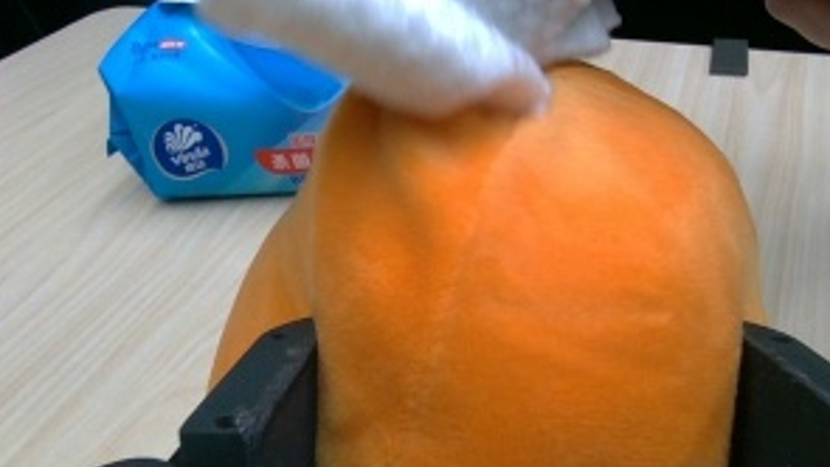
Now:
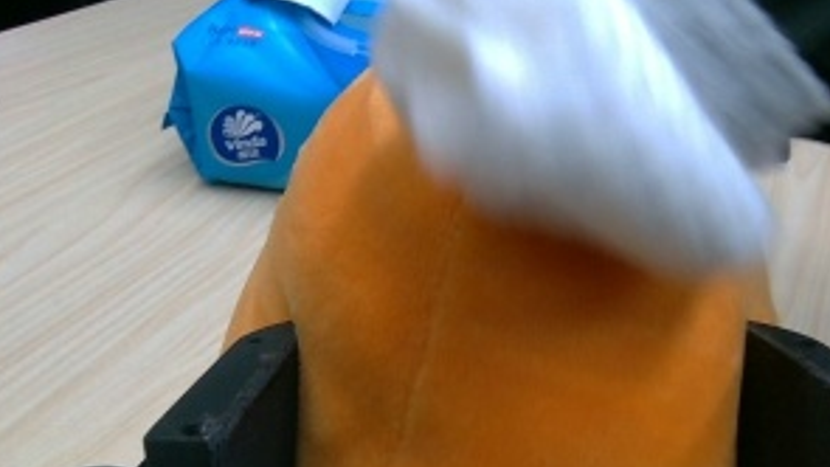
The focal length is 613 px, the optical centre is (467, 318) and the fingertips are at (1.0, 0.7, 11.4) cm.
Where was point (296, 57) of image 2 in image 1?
[222, 61]
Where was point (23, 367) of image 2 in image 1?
[8, 410]
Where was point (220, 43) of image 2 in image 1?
[145, 60]
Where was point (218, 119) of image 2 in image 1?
[158, 137]
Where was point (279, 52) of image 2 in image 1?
[205, 58]
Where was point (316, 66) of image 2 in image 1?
[242, 66]
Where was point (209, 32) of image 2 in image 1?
[133, 50]
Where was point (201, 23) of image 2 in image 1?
[123, 43]
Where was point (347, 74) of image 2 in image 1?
[273, 69]
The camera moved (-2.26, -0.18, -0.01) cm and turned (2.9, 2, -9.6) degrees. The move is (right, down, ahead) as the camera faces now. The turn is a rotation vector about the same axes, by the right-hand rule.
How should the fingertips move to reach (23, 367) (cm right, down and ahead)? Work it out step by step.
Same point in image 1: (8, 410)
Lens distortion: small
Without the rotation = (8, 410) rotated by (-2.9, -2, 9.6) degrees = (-41, 362)
Parallax in x = -41 - 23 = -64 px
Pixels from centre = -41 - 467 = -508 px
Depth = (focal length * move right - pixels from centre * move ahead) / parallax = (613 * (-2.26) - (-508) * (-0.01)) / (-64) = (-1385.38 - 5.08) / (-64) = -1390.46 / (-64) = 21.7 cm
Right of the camera = (x - centre x) * depth / focal length = (23 - 467) * 21.7 / 613 = -15.7 cm
Down from the camera = (y - centre y) * depth / focal length = (367 - 318) * 21.7 / 613 = 1.7 cm
Offset = (right, down, depth) - fingertips = (-15.7, 1.7, 21.7) - (1.0, 0.7, 11.4) = (-16.7, 1.0, 10.3) cm
Would closing now pinch that exact spot? no
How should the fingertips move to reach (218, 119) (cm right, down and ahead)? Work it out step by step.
Same point in image 1: (158, 137)
Lens distortion: small
Without the rotation = (158, 137) rotated by (-2.9, -2, 9.6) degrees = (168, 117)
Parallax in x = 168 - 218 = -50 px
Pixels from centre = 168 - 467 = -299 px
Depth = (focal length * move right - pixels from centre * move ahead) / parallax = (613 * (-2.26) - (-299) * (-0.01)) / (-50) = (-1385.38 - 2.99) / (-50) = -1388.37 / (-50) = 27.8 cm
Right of the camera = (x - centre x) * depth / focal length = (218 - 467) * 27.8 / 613 = -11.3 cm
Down from the camera = (y - centre y) * depth / focal length = (119 - 318) * 27.8 / 613 = -9.0 cm
Offset = (right, down, depth) - fingertips = (-11.3, -9.0, 27.8) - (1.0, 0.7, 11.4) = (-12.3, -9.7, 16.4) cm
Would closing now pinch that exact spot? no
